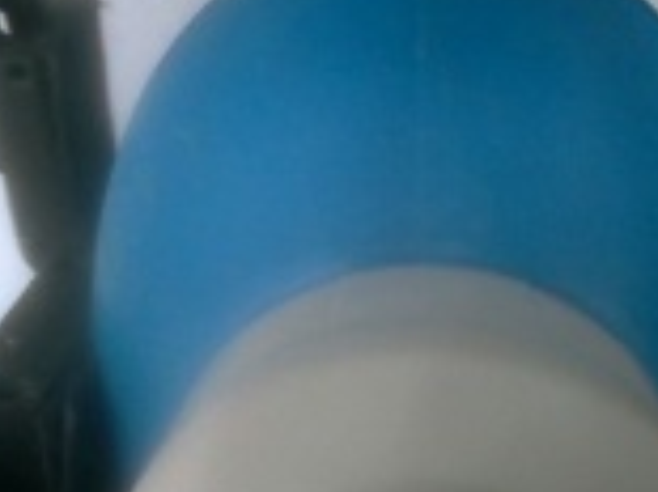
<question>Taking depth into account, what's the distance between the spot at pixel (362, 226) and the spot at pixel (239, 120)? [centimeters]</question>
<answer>Around 1.6 centimeters, point to point.</answer>
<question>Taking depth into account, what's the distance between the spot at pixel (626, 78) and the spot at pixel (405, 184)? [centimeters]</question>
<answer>Around 2.4 centimeters, point to point.</answer>
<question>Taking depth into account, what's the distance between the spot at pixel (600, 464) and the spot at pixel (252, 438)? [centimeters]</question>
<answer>Around 2.2 centimeters, point to point.</answer>
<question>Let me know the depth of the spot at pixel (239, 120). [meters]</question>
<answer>Roughly 0.084 meters from the viewpoint.</answer>
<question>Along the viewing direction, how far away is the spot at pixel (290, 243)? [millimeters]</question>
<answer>78 millimeters, roughly.</answer>
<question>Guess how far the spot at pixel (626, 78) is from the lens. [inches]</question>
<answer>Estimated at 3.3 inches.</answer>
